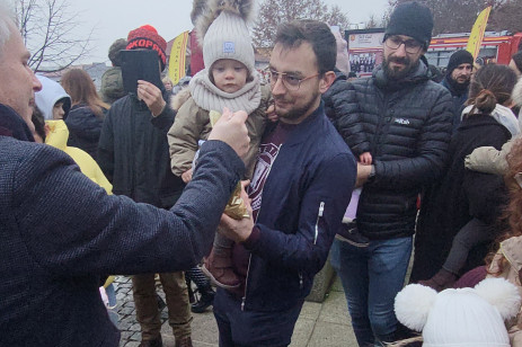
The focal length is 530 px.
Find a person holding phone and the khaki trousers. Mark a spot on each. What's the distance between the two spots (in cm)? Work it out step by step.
Person holding phone: pixel (149, 185), depth ≈ 269.0 cm
Khaki trousers: pixel (171, 303), depth ≈ 280.0 cm
Gap across the image ≈ 62.1 cm
Depth gap = 280.0 - 269.0 = 11.0 cm
Straight-line distance = sqrt(gap across the image^2 + depth gap^2) = sqrt(62.1^2 + 11.0^2) = 63.1 cm
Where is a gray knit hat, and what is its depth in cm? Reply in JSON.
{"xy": [227, 21], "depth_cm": 186.7}
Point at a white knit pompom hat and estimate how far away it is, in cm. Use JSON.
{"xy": [461, 327], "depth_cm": 129.4}
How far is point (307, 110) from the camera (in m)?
1.703
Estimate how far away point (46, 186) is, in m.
1.069
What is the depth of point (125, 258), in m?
1.119
